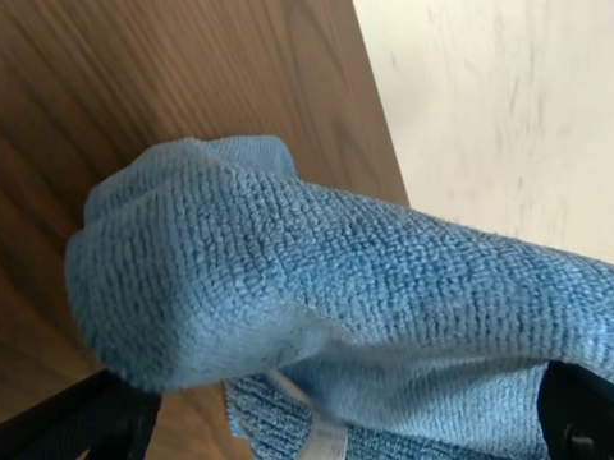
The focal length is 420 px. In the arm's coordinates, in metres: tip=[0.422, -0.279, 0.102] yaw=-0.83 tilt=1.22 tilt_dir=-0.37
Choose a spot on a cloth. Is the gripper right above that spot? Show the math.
Cloth: at (354, 281)
Spot straight below the gripper: (32, 324)
Gap right in the image ≈ -0.010 m, after correcting for the viewing angle (in raw pixels, the point is right of the landing spot)
Gap up in the image ≈ 0.024 m
Image right, in the arm's axes = (cos(yaw), sin(yaw)) = (cos(-0.83), sin(-0.83)) = (0.675, -0.738)
Image up, in the arm's axes = (-sin(yaw), cos(yaw)) = (0.738, 0.675)
Move = gap right × image right + gap up × image up = -0.010 × (0.675, -0.738) + 0.024 × (0.738, 0.675) = (0.011, 0.024) m
Target = tip + move = (0.422, -0.279) + (0.011, 0.024) = (0.433, -0.255) m
Length of the move = √(0.011² + 0.024²) = 0.026 m
Lined up (within 0.02 m)? 0.026 ≥ 0.02, so no
